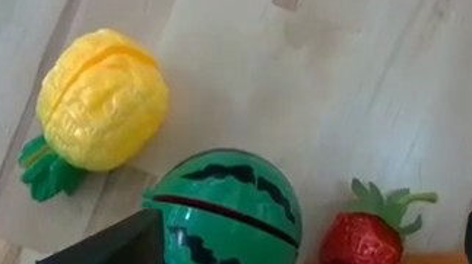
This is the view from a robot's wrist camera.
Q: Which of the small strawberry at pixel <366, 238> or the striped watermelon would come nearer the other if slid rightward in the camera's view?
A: The striped watermelon.
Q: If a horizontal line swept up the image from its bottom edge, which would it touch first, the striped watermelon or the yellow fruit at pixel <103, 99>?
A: The striped watermelon.
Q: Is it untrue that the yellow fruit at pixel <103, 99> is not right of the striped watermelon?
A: No.
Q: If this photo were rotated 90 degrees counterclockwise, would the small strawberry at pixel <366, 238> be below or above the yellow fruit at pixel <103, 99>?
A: Above.
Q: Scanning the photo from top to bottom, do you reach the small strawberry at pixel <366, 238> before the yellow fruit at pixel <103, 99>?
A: No.
